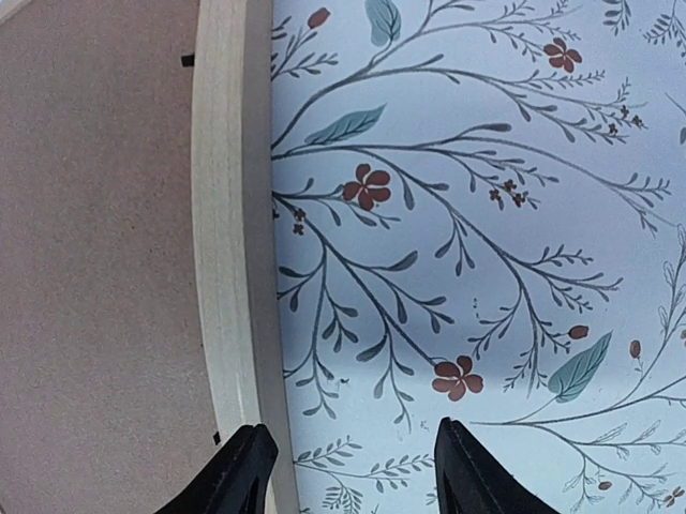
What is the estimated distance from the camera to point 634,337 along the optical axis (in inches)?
4.35

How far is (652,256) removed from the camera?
0.106 meters

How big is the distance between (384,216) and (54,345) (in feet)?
0.542

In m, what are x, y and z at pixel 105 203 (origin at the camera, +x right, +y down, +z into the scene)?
(-0.096, -0.021, 0.124)

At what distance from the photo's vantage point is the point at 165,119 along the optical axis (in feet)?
0.393

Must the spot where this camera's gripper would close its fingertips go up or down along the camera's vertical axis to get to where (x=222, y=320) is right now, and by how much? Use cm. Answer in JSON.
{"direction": "up", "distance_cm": 3.2}

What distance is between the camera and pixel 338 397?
132 millimetres

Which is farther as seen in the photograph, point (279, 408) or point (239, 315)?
point (279, 408)

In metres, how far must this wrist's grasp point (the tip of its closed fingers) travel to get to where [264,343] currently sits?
0.044

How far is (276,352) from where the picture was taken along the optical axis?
12.6 cm

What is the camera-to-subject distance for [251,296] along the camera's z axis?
0.359 feet

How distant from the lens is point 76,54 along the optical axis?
11.7 centimetres

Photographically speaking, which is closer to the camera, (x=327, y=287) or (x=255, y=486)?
(x=255, y=486)

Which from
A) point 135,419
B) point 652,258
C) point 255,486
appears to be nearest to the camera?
point 255,486

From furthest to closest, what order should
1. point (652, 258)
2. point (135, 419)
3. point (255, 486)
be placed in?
point (135, 419) > point (652, 258) > point (255, 486)

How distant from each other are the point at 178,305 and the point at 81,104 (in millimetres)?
98

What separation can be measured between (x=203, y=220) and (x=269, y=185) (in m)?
0.029

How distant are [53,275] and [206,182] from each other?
99mm

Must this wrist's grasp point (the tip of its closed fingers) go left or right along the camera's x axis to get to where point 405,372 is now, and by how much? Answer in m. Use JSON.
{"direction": "right", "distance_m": 0.020}

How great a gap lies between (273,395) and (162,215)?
0.255ft

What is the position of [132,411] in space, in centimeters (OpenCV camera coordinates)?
(-9.6, 7.0, 13.5)

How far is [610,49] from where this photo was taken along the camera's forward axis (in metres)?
0.100

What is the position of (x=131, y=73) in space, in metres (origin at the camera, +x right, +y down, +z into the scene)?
(-0.086, -0.073, 0.118)

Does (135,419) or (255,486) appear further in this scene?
(135,419)

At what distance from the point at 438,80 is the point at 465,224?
0.051m

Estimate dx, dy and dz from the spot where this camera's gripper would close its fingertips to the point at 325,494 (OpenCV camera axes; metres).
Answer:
(-0.010, 0.054, 0.045)

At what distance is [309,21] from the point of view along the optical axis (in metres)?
0.118
